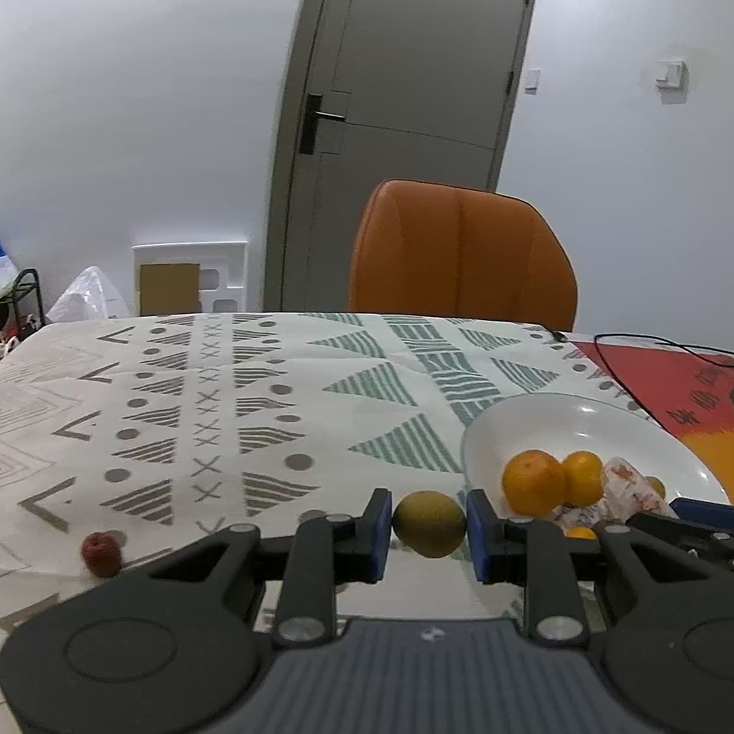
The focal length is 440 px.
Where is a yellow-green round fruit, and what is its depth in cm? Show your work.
Pixel: (428, 522)
Edges: (414, 551), (445, 495)
Apparent size = √((445 − 414)² + (551 − 495)²) = 64 px
Real size ≈ 2.1 cm
Distance = focal length × real size ÷ apparent size = 440 × 2.1 ÷ 64 = 14.4 cm
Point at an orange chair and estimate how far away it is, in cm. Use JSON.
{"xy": [463, 255], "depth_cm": 82.5}
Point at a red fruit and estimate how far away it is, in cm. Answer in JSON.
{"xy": [102, 554], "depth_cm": 17.0}
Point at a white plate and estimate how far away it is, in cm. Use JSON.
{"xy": [560, 415], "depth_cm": 35.0}
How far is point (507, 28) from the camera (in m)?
1.310
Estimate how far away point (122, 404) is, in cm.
29.4
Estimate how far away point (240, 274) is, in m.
1.523
